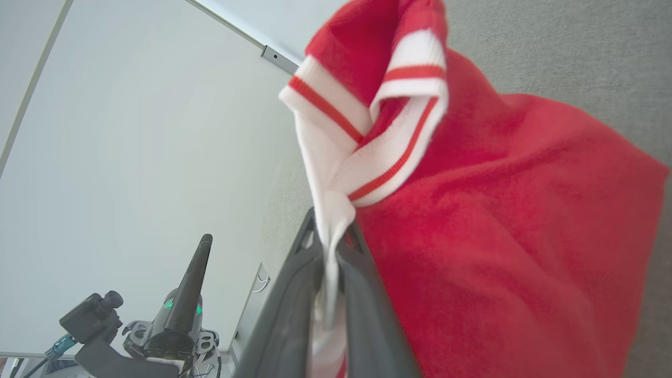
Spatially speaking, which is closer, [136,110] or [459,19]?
[459,19]

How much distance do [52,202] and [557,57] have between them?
1.017m

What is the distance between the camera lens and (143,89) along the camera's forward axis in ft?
2.287

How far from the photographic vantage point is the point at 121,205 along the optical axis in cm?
73.3

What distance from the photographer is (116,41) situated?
0.658 metres

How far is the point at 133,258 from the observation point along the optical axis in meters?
0.773

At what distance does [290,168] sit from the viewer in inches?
19.56

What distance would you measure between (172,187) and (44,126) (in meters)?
0.317

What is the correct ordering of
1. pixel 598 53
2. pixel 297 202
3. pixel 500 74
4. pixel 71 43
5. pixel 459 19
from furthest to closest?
pixel 71 43
pixel 297 202
pixel 459 19
pixel 500 74
pixel 598 53

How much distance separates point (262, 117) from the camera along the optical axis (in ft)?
2.850

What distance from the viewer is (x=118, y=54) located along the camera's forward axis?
26.25 inches

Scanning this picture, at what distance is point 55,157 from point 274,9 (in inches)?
27.74

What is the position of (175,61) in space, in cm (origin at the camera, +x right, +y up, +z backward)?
(-43.5, 34.6, -71.6)

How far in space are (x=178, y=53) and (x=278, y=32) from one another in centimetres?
31.4

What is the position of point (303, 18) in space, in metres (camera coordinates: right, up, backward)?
(-0.096, 0.498, -0.775)

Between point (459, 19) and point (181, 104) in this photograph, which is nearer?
point (459, 19)

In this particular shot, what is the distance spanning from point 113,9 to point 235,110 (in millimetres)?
372

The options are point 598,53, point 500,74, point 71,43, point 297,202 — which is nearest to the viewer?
point 598,53

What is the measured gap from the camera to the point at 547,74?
0.177 meters

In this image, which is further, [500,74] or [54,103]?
[54,103]

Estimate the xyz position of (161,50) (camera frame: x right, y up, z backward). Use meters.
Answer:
(-0.464, 0.368, -0.700)

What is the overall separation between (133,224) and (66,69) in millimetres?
424

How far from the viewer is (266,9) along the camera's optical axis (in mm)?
797
